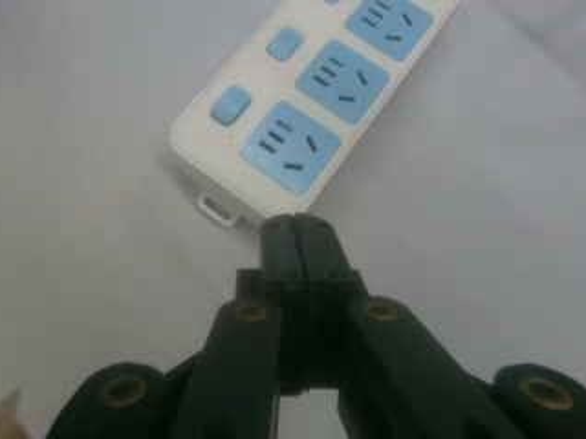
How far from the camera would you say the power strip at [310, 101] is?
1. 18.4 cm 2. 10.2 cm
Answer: 1.
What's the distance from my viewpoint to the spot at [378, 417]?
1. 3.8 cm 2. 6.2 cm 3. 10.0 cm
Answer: 2.
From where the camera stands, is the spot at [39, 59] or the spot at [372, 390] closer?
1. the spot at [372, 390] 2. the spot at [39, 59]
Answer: 1.
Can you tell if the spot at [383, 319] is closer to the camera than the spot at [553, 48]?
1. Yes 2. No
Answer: 1.
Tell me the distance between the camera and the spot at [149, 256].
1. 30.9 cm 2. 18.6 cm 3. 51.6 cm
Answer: 2.
